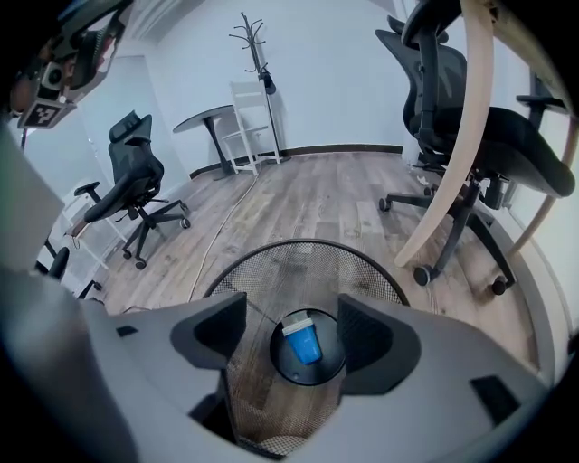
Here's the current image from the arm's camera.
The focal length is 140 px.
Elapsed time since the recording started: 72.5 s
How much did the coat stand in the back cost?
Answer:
I can't tell what the coat stand cost from a photo.
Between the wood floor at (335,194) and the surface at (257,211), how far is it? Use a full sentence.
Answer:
The actual distance between the surface at (257,211) and the wood floor at (335,194) is close to 18.1 inches.
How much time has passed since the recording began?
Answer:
72.5 seconds have passed since the recording began.
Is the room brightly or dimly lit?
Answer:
Brightly lit.
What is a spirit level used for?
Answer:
A spirit level is used to check whether a surface is perfectly horizontal or vertical.
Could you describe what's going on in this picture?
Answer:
A gripper is held over a dark mesh basket with a blue and white object inside it. Around it is a bright room with a wood-look floor, white walls and black office chairs. Toward the back are a small round table, a white chair and a coat stand.
